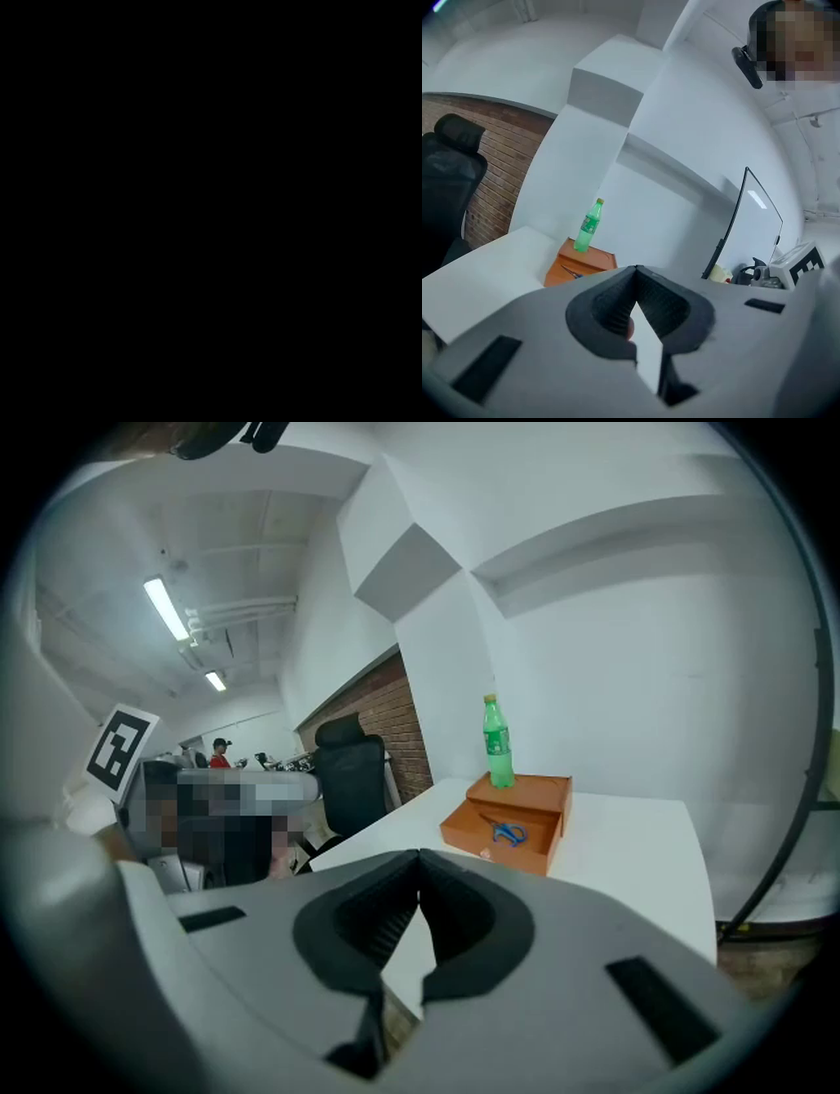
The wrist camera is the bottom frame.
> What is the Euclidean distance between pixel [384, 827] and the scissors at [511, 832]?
It comes to 0.369 m.
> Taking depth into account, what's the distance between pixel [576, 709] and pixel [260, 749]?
approx 6.366 m
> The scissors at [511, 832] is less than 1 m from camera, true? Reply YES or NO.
YES
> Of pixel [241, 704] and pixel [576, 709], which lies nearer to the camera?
The closer one is pixel [576, 709].
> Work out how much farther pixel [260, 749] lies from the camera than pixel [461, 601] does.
By about 4.061 m.
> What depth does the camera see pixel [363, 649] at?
I'd estimate 1.131 m.
